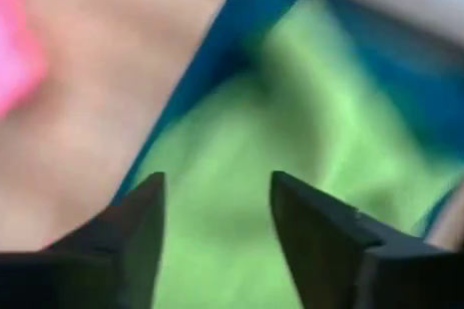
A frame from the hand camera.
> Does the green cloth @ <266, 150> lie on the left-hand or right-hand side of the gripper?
right
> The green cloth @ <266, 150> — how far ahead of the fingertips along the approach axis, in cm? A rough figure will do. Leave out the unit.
16
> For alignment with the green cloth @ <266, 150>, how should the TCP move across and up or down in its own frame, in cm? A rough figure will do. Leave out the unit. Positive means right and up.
[5, -6]
